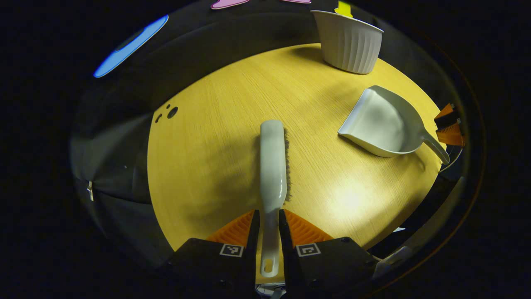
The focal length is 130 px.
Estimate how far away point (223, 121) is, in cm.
29.2
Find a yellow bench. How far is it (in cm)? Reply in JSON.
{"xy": [207, 166], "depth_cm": 26.1}
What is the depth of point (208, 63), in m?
0.345
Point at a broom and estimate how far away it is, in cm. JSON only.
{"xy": [272, 162], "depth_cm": 18.0}
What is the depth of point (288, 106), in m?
0.267
